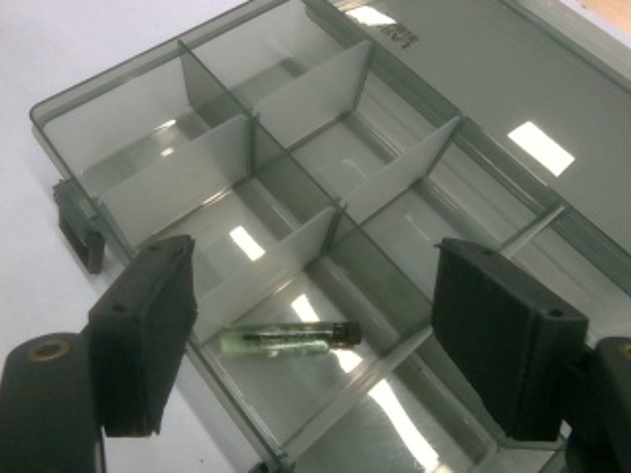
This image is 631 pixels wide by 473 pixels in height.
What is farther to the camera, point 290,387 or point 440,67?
point 440,67

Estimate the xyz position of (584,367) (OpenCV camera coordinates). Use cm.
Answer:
(3.8, 1.9, 6.4)

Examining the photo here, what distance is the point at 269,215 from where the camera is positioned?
0.599 ft

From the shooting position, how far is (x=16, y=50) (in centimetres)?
20.5

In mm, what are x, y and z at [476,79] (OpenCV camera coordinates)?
(83, -81, 230)

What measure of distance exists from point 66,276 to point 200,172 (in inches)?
2.67

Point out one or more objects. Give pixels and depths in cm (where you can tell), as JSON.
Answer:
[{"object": "small green-tinted glassy vial", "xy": [292, 336], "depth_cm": 16.0}, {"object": "grey see-through plastic compartment box", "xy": [411, 188]}]

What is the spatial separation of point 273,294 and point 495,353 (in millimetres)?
106

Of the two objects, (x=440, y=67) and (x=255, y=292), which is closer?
(x=255, y=292)

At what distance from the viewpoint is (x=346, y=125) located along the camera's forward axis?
0.208 meters

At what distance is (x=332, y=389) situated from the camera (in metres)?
0.157

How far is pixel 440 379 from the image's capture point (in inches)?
6.35

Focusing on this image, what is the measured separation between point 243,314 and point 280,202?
0.169 feet

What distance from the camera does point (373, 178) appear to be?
0.148m

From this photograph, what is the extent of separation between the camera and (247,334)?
15.9 centimetres

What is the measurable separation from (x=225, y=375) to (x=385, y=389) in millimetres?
58

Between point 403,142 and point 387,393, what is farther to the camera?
point 403,142

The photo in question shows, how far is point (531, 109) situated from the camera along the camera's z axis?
8.90 inches
